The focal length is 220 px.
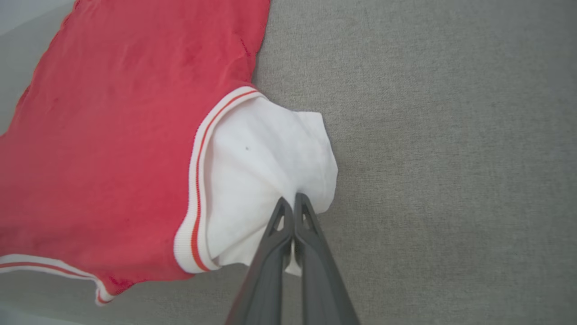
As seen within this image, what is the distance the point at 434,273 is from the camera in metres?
0.15

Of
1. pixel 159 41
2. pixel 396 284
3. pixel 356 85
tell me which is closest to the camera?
pixel 396 284

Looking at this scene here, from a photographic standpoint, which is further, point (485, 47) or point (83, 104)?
point (83, 104)

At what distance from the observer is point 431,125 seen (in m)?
0.17

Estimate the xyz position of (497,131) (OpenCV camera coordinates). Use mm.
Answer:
(156, -23, 159)

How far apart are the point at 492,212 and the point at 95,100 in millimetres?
386

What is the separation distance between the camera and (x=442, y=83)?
173 millimetres

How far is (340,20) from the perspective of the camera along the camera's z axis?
0.681ft

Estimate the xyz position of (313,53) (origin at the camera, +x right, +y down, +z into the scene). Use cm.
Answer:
(2.4, -10.0, 20.3)

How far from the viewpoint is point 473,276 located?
0.473 feet

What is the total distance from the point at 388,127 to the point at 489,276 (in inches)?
4.75

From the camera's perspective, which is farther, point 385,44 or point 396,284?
point 385,44

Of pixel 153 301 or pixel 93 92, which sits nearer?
pixel 153 301

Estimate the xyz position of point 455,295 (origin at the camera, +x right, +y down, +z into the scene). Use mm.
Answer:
(114, 90, 144)

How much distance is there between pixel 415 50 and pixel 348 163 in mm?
112

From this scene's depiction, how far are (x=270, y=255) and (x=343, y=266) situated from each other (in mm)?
119

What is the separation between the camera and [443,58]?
178mm

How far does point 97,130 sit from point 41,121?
0.10m

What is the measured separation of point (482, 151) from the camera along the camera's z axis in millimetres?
159

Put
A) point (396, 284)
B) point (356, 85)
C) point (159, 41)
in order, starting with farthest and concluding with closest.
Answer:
point (159, 41), point (356, 85), point (396, 284)

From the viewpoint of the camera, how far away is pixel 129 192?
0.646 ft

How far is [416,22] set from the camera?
19.2 cm
